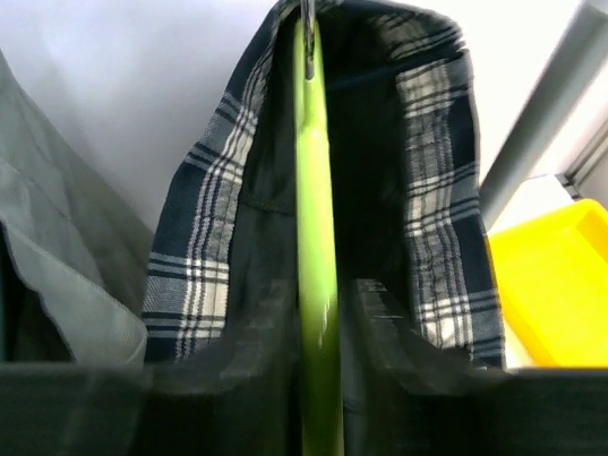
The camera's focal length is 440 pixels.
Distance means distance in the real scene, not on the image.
As the crow flies, the spot at pixel 114,123 to the spot at pixel 480,75 is 43 centimeters.
As the crow flies, the spot at pixel 165,238 to the spot at pixel 538,52 is 56 centimeters.
As the crow flies, the spot at pixel 161,300 to the spot at pixel 20,17 is 31 centimeters.
Measured from the camera, the spot at pixel 165,238 is 17 centimeters away.
